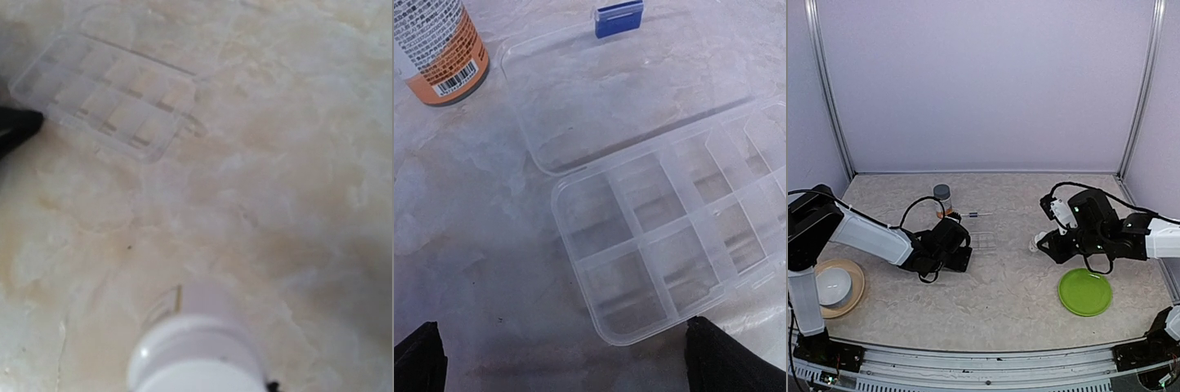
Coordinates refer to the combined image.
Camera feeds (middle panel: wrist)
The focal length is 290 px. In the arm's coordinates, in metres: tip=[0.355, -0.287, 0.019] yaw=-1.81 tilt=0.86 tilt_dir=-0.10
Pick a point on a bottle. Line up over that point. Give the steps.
Bottle: at (421, 45)
Spot straight below the gripper: (569, 336)
Gap right in the image ≈ -0.061 m
Gap up in the image ≈ 0.123 m
Image right, in the arm's axes = (cos(yaw), sin(yaw)) = (cos(-1.81), sin(-1.81)) = (-0.237, -0.972)
Image up, in the arm's axes = (-sin(yaw), cos(yaw)) = (0.972, -0.237)
Move = gap right × image right + gap up × image up = -0.061 × (-0.237, -0.972) + 0.123 × (0.972, -0.237) = (0.134, 0.030) m
Target = tip + move = (0.355, -0.287) + (0.134, 0.030) = (0.489, -0.257) m
Length of the move = √(0.134² + 0.030²) = 0.137 m
Already lined up (within 0.02 m)? 0.137 ≥ 0.02, so no
